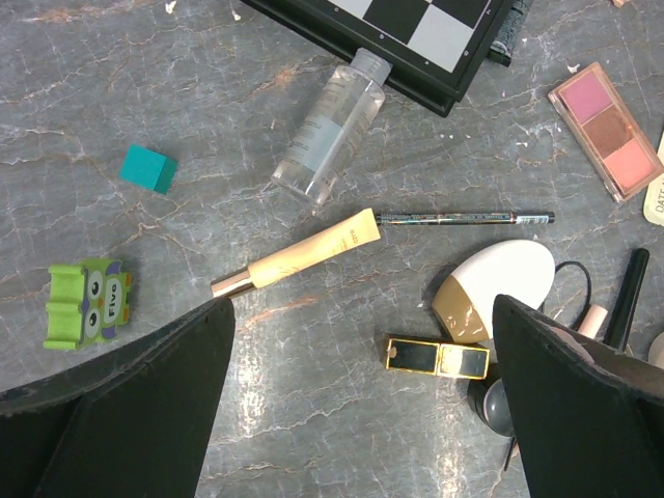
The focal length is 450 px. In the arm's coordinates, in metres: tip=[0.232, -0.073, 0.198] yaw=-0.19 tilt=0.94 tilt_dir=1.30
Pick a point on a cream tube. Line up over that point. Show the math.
Cream tube: pixel (346, 236)
Where the gripper would land: (337, 289)
Gap right in the picture ≈ 0.006 m
Gap up in the picture ≈ 0.039 m
Picture right, in the arm's axes = (cos(yaw), sin(yaw)) = (cos(-0.19), sin(-0.19)) = (0.982, -0.189)
Picture up, in the arm's axes = (-sin(yaw), cos(yaw)) = (0.189, 0.982)
Move = gap right · picture right + gap up · picture up = 0.006 · (0.982, -0.189) + 0.039 · (0.189, 0.982) = (0.013, 0.037) m
Target = tip + move = (0.232, -0.073) + (0.013, 0.037) = (0.245, -0.036) m
Distance to move = √(0.013² + 0.037²) = 0.039 m
Lined up to begin with (within 0.02 m)? 0.039 ≥ 0.02, so no
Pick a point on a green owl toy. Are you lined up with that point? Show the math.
Green owl toy: pixel (86, 306)
Where the gripper would land: (337, 289)
Gap right in the picture ≈ -0.149 m
Gap up in the picture ≈ -0.007 m
Picture right, in the arm's axes = (cos(yaw), sin(yaw)) = (cos(-0.19), sin(-0.19)) = (0.982, -0.189)
Picture up, in the arm's axes = (-sin(yaw), cos(yaw)) = (0.189, 0.982)
Move = gap right · picture right + gap up · picture up = -0.149 · (0.982, -0.189) + (-0.007) · (0.189, 0.982) = (-0.148, 0.021) m
Target = tip + move = (0.232, -0.073) + (-0.148, 0.021) = (0.084, -0.052) m
Distance to move = √((-0.148)² + 0.021²) = 0.149 m
Lined up (within 0.02 m)? 0.149 ≥ 0.02, so no
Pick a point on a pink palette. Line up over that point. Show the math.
Pink palette: pixel (590, 106)
Where the gripper would land: (337, 289)
Gap right in the picture ≈ 0.201 m
Gap up in the picture ≈ 0.142 m
Picture right, in the arm's axes = (cos(yaw), sin(yaw)) = (cos(-0.19), sin(-0.19)) = (0.982, -0.189)
Picture up, in the arm's axes = (-sin(yaw), cos(yaw)) = (0.189, 0.982)
Move = gap right · picture right + gap up · picture up = 0.201 · (0.982, -0.189) + 0.142 · (0.189, 0.982) = (0.224, 0.101) m
Target = tip + move = (0.232, -0.073) + (0.224, 0.101) = (0.456, 0.028) m
Distance to move = √(0.224² + 0.101²) = 0.246 m
Lined up to begin with (within 0.02 m)? 0.246 ≥ 0.02, so no
